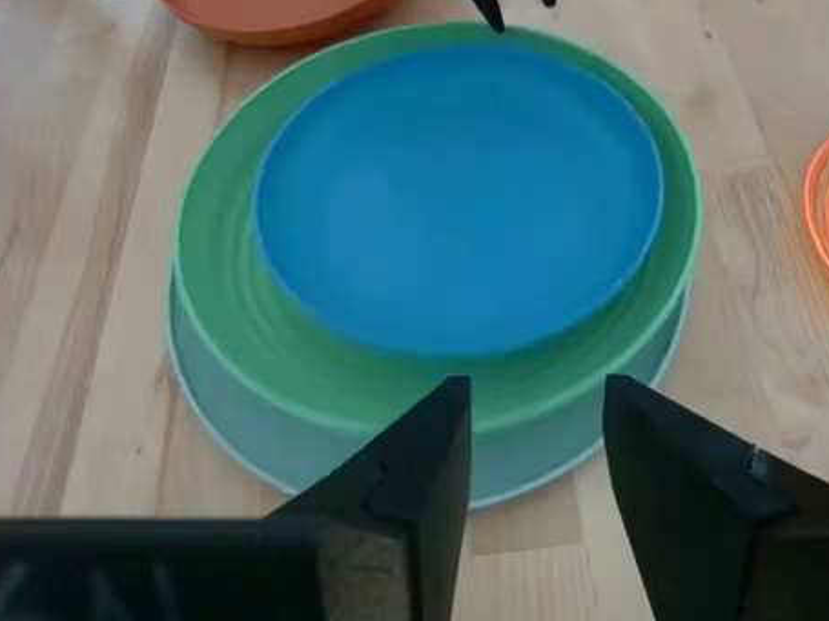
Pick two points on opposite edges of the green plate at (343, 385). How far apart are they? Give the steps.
Physical size: about 24.2 cm
Opposite edges: (179, 227), (698, 227)
Size in the image = 698 - 179 = 519 px
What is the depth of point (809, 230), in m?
0.304
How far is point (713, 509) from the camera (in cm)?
6.6
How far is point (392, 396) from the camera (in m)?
0.242
